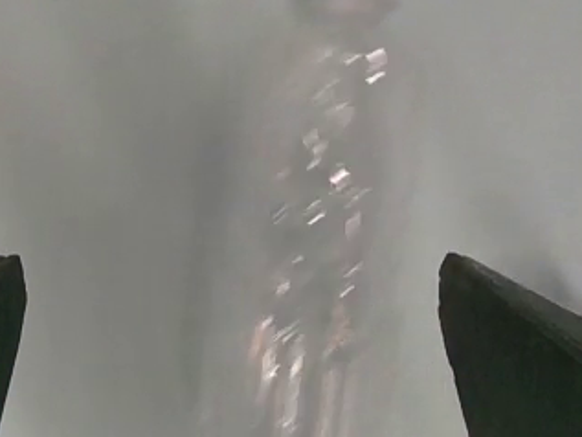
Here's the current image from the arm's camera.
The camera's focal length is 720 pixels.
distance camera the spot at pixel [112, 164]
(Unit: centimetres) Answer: Roughly 29.4 cm from the viewpoint.
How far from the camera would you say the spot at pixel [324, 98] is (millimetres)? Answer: Estimated at 281 mm.
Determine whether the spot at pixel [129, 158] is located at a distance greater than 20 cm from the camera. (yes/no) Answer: Yes
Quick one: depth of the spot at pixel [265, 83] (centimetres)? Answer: About 28.4 cm from the camera.
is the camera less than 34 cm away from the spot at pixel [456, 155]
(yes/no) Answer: Yes
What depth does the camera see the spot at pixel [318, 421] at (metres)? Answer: Looks like 0.284 m.
